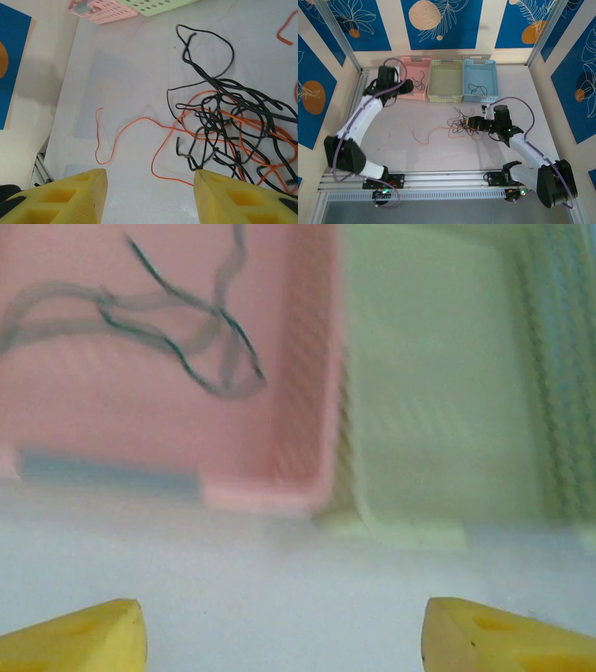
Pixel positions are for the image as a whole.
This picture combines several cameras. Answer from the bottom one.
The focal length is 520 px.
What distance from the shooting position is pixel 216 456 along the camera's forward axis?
1.077 ft

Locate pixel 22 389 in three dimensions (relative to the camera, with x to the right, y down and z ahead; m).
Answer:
(-0.162, -0.035, 0.296)

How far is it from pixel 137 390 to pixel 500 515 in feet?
0.90

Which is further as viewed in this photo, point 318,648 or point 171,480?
point 318,648

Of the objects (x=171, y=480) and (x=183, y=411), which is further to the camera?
(x=183, y=411)

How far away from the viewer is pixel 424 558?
363mm

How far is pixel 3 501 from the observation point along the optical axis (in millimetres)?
282

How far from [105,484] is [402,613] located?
8.48 inches

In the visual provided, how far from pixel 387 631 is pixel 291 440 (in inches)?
5.50

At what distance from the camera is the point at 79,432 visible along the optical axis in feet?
0.99

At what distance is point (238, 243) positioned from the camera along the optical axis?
14.81 inches

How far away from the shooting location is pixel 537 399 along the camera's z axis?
422 millimetres

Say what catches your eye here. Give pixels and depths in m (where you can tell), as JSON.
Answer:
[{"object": "pink basket", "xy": [302, 353], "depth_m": 0.327}, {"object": "dark cable", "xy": [171, 286]}, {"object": "green basket", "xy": [447, 353], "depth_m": 0.416}]

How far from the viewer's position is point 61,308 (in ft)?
1.04

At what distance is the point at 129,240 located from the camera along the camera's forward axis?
34.6 centimetres

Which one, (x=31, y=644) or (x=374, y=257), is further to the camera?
(x=374, y=257)

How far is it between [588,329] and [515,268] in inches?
4.04

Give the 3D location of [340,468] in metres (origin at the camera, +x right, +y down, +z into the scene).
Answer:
(0.023, 0.011, 0.285)
